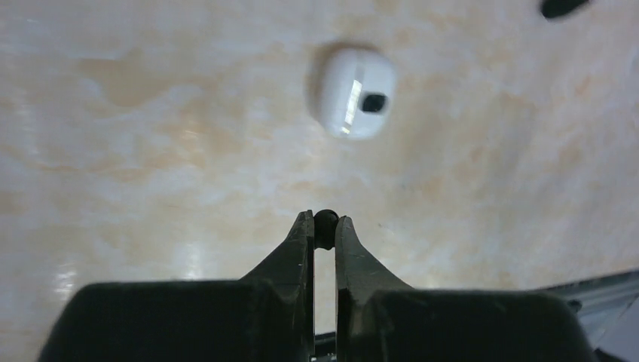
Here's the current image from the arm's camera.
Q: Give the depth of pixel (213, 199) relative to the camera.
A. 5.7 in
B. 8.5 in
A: B. 8.5 in
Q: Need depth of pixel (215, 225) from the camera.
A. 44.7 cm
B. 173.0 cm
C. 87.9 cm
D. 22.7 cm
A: D. 22.7 cm
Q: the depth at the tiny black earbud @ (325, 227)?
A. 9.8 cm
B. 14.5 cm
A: B. 14.5 cm
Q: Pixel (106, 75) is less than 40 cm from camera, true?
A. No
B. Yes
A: B. Yes
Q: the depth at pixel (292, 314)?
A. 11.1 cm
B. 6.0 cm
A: B. 6.0 cm
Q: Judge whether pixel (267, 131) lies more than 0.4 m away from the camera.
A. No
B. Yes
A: A. No
